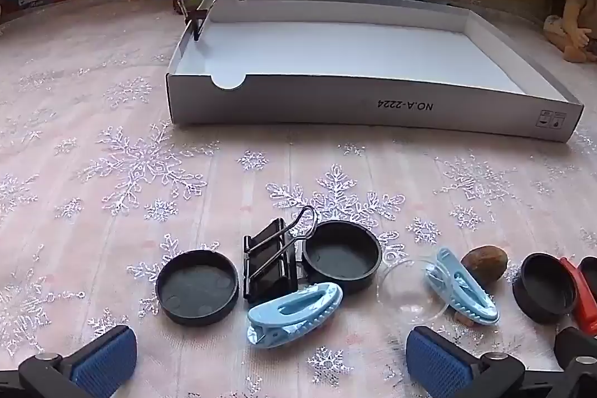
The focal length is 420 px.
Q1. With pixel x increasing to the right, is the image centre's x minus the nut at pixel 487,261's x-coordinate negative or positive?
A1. Negative

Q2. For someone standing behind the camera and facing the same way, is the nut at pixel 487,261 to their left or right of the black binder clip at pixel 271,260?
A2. Right

